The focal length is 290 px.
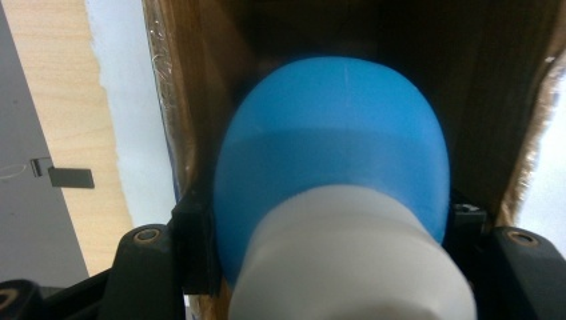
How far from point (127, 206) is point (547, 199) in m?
0.398

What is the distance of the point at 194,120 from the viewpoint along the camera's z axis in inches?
3.47

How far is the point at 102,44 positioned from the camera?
0.230 m

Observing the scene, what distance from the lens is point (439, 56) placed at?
0.397 feet

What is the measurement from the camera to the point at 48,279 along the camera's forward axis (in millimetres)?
1213

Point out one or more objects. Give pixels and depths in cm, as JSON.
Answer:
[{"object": "box", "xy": [514, 100], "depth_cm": 7.8}]

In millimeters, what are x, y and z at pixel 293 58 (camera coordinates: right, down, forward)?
(8, -81, 228)

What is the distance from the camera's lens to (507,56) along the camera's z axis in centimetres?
8.1

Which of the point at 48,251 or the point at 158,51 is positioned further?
the point at 48,251

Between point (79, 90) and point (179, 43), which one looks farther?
point (79, 90)

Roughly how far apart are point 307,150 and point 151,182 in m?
0.247

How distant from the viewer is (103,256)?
1.084 ft

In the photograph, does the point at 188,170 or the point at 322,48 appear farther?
the point at 322,48

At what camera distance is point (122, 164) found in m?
0.273

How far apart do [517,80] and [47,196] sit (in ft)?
4.532

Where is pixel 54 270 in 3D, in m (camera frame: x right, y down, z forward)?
(-0.952, 0.456, 1.194)

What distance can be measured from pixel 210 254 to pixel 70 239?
1366 millimetres

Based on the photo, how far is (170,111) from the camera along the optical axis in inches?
3.08
